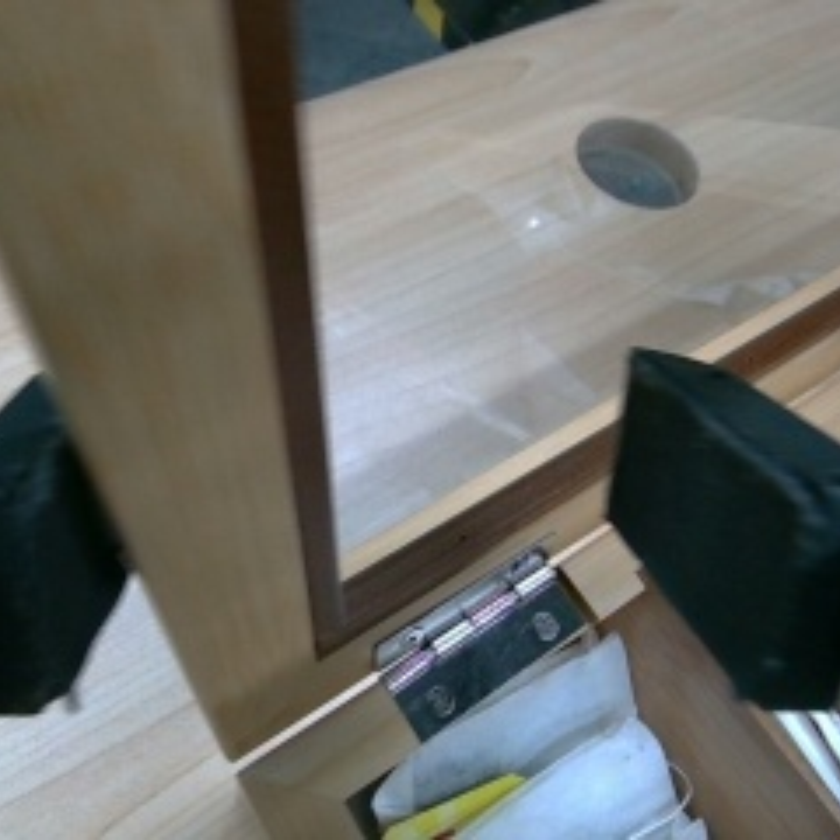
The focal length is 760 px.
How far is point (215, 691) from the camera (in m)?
0.10
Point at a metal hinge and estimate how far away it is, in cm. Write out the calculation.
Position in the image: (456, 656)
Edge pixels: (452, 600), (506, 681)
Apparent span = √((506 - 452)² + (681 - 600)²) = 97 px
Physical span ≈ 1.7 cm
Depth = focal length · physical span / apparent span = 760 · 1.7 / 97 = 13.3 cm
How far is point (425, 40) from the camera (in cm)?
137.4
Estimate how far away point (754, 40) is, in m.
0.35
